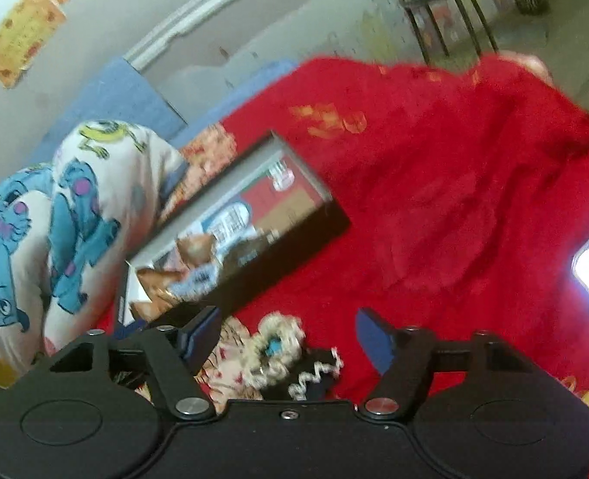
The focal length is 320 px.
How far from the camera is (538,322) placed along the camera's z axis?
14.4cm

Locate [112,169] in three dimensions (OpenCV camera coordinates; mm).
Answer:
(-326, -124, 504)

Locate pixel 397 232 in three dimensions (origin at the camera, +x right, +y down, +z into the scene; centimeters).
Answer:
(8.6, -0.6, 25.9)

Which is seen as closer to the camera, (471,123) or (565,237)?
(565,237)

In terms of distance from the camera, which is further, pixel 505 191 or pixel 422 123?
pixel 422 123

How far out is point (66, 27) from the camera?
78.0cm

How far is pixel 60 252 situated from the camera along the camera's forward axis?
0.463m

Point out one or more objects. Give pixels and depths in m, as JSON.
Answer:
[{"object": "cream fluffy scrunchie", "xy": [273, 347], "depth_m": 0.242}]

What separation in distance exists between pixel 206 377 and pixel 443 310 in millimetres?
220

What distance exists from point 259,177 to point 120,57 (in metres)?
0.972

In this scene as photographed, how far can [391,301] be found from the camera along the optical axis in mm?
228

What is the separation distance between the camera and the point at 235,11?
98.3cm

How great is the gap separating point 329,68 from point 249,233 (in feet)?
1.462

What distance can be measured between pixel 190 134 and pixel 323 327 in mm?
827

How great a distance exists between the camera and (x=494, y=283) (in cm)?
18.2

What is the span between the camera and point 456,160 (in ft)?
0.836

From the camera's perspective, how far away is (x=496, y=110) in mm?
241

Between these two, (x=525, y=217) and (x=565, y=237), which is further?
(x=525, y=217)
